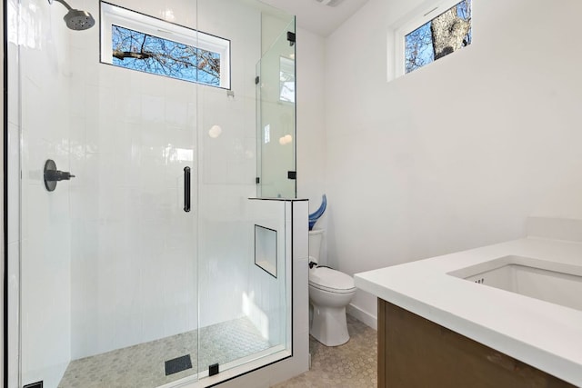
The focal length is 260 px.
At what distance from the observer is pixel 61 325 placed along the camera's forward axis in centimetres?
142

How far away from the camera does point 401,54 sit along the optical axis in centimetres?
192

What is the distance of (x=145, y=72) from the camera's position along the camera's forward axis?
5.79 ft

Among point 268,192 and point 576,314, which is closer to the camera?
point 576,314

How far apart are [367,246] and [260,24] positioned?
6.54ft

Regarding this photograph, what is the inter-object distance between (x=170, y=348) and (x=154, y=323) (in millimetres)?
221

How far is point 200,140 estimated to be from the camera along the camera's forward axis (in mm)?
1896

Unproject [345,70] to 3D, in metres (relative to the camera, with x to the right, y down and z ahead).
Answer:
(0.48, -1.11, 2.29)

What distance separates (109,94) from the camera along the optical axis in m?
1.65

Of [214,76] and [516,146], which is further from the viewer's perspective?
[214,76]

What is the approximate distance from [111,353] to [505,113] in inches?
106

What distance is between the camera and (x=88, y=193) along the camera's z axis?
1.61 m

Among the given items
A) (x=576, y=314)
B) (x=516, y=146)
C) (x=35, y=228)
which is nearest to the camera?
(x=576, y=314)

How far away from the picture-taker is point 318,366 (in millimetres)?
1552

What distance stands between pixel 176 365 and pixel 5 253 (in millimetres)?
1092

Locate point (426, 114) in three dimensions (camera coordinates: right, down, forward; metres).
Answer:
(0.88, -0.52, 1.65)

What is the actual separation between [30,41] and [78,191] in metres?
0.86

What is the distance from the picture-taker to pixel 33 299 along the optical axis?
104 cm

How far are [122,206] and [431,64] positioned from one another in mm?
2217

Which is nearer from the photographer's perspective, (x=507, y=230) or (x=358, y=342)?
(x=507, y=230)

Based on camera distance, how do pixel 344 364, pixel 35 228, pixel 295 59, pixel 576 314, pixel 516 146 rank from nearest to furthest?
pixel 576 314 → pixel 35 228 → pixel 516 146 → pixel 344 364 → pixel 295 59

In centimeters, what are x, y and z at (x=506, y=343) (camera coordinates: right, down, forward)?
(33, 23, 39)

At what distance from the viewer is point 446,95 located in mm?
1547
